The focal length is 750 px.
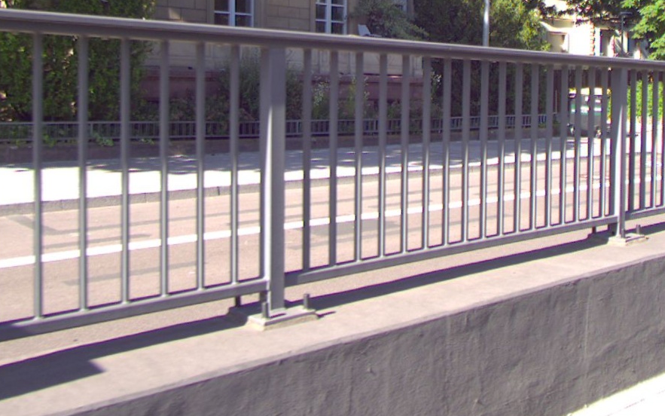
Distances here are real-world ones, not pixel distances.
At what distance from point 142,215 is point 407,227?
2.78 metres

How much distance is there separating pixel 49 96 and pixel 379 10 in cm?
1789

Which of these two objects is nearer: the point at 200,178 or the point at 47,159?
the point at 47,159

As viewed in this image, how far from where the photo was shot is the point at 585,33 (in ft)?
148

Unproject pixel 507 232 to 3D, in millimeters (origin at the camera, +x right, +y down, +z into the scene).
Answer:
(1718, 223, 7397)

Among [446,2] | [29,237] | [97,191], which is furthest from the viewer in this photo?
[446,2]

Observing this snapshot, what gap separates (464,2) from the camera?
19472mm

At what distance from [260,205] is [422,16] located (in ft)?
40.8

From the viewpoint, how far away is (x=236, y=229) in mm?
7356

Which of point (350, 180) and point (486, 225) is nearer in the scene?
point (486, 225)

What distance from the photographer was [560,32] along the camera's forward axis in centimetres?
4504

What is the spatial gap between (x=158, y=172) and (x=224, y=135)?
3.79 meters

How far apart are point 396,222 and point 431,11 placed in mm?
13285

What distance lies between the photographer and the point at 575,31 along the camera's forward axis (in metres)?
45.5

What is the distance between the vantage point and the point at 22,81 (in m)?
11.5

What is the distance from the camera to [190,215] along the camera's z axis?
7.99 meters

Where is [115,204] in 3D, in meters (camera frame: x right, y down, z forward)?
(-2.46, -0.04, 8.59)

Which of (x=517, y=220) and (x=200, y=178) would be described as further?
(x=200, y=178)

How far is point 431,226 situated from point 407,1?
39.3 ft

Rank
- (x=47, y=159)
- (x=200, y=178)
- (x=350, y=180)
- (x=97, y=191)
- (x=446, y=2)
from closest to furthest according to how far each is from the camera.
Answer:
(x=47, y=159)
(x=97, y=191)
(x=200, y=178)
(x=350, y=180)
(x=446, y=2)

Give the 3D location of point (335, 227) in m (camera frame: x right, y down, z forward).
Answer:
(0.03, 0.18, 7.47)

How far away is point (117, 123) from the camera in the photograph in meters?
13.1

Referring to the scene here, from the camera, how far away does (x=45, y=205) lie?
27.2 feet
